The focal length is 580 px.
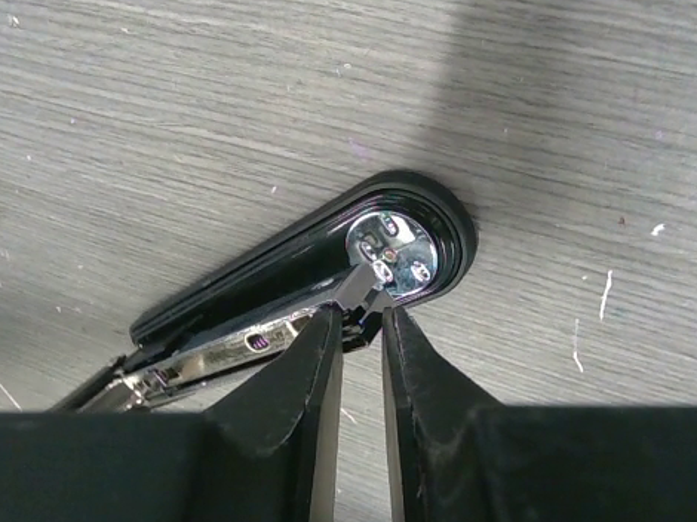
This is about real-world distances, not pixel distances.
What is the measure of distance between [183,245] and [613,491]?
0.204m

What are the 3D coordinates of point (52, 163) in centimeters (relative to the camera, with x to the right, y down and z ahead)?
(-11.2, -3.7, 22.3)

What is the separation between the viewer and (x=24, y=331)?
29.6 centimetres

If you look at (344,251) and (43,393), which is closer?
(344,251)

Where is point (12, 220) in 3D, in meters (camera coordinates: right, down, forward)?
(-0.143, -0.017, 0.252)

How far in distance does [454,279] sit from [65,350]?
21.1 centimetres

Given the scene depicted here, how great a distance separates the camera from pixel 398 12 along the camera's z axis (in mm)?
145

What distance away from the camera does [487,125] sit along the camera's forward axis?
0.151m

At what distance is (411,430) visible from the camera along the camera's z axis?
72 millimetres

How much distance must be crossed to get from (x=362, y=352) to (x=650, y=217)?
4.25 inches

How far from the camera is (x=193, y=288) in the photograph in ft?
0.742

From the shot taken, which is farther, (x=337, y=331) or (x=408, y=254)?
(x=408, y=254)

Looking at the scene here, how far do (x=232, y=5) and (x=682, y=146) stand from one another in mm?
123

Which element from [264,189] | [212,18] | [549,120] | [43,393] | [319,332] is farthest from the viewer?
[43,393]

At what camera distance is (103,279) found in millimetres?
249

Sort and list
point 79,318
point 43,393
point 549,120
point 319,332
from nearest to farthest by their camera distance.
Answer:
point 319,332 → point 549,120 → point 79,318 → point 43,393

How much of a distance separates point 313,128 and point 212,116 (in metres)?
0.035

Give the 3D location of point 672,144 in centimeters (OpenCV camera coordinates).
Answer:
(7.8, -2.8, 13.5)

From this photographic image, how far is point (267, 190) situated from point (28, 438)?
160 millimetres

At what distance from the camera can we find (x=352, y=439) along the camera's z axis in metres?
0.241

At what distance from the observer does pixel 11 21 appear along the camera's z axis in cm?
19.5

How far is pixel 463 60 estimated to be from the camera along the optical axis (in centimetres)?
14.5

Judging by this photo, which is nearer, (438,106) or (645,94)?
(645,94)
